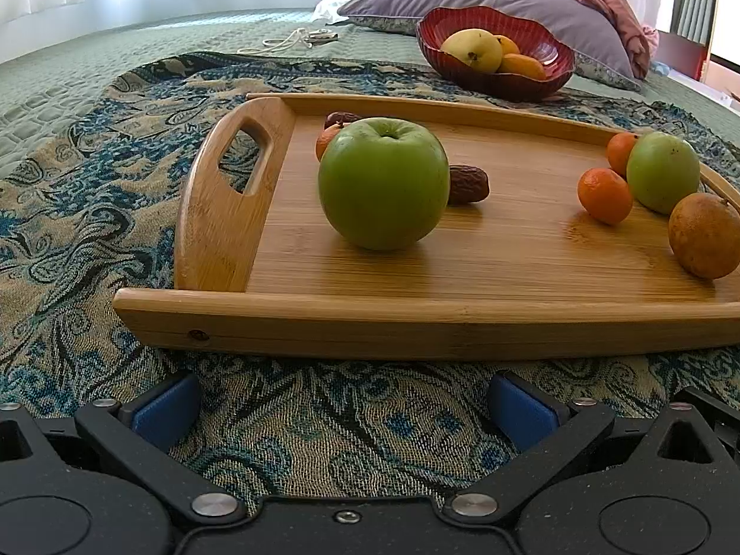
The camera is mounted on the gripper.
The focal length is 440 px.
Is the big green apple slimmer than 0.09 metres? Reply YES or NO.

YES

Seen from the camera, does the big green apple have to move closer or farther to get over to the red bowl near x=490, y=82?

farther

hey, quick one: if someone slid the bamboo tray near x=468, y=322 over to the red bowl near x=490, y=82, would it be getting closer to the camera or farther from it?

farther

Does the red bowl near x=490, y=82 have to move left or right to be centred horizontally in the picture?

left

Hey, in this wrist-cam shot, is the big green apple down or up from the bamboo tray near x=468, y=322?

up

